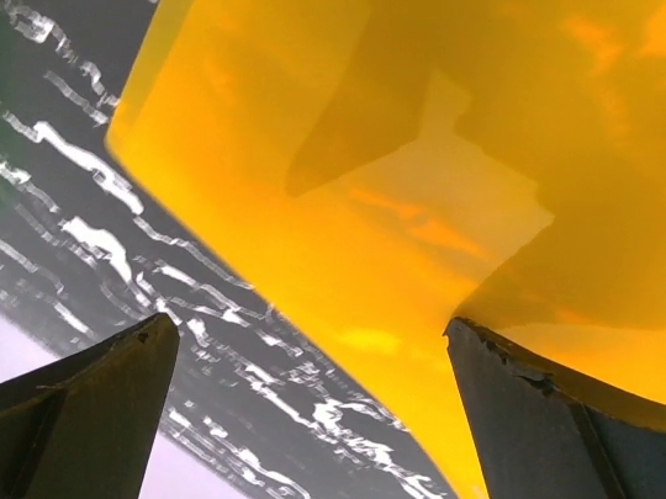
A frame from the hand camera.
Find the distance between the surface at [5, 111] and the camera.
=> roughly 0.189 meters
Would you say the surface at [379, 489] lies more than 0.2 meters from where the camera is?
=> yes
Camera distance of the surface at [477, 40]?
=> roughly 0.095 meters
What depth would a depth sensor at the camera report for the surface at [385, 277]?
=> roughly 0.153 meters
The surface at [190, 387] is how far from the camera?
=> roughly 0.303 meters
Checking: how far is the surface at [238, 64] from my camera right now?
=> roughly 0.124 meters
